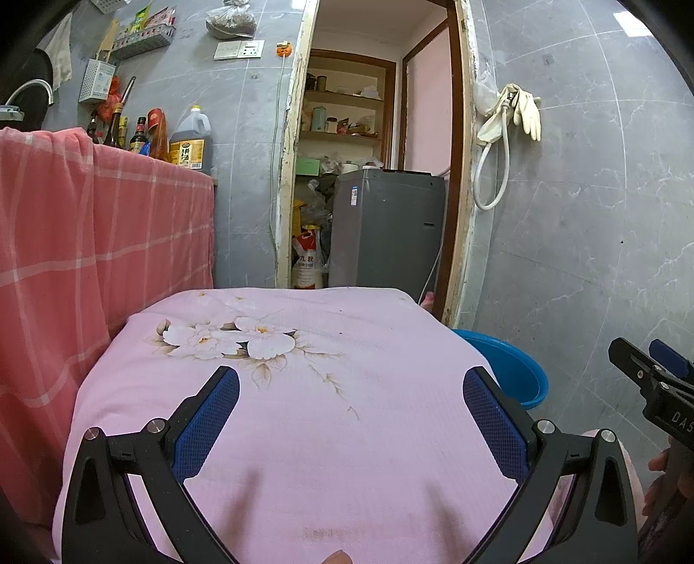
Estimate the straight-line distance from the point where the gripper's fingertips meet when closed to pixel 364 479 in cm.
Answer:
8.0

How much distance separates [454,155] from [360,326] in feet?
3.329

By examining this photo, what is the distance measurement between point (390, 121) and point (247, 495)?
235.6 centimetres

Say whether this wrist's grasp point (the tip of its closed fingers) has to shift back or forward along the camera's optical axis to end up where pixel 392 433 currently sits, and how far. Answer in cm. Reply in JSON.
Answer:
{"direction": "forward", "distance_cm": 4.1}

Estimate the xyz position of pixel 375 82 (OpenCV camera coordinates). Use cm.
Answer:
(24.1, -189.9, 184.2)

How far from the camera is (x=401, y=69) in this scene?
1.651m

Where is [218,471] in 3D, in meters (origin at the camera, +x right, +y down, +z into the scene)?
(-0.080, 0.110, 0.122)

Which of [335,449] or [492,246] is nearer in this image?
[335,449]

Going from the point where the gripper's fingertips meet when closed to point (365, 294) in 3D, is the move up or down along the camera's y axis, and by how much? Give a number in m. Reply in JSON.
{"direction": "up", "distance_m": 0.031}

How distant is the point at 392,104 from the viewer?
1799 mm

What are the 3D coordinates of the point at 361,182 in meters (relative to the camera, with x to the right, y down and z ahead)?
(0.060, -0.532, 1.210)

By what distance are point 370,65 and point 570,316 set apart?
2.353 m

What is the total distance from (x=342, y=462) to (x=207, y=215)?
27.41 inches

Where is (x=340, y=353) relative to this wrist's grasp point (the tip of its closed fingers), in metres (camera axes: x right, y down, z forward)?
(-0.008, 0.026, 0.130)

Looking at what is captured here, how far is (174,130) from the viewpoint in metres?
0.584

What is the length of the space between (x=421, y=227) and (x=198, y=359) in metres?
1.305

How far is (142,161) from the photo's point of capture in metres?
0.263

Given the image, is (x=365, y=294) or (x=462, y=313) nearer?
(x=365, y=294)

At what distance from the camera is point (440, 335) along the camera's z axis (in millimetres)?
325

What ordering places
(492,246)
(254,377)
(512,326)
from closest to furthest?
1. (254,377)
2. (512,326)
3. (492,246)

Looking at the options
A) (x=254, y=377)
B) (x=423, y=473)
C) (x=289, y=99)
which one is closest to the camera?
(x=423, y=473)

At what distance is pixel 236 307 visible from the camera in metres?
0.379

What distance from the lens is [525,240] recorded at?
0.812 metres

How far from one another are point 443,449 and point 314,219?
1809 millimetres

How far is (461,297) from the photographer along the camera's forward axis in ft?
3.542

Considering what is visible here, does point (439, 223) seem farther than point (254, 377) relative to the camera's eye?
Yes

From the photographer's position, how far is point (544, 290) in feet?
2.410
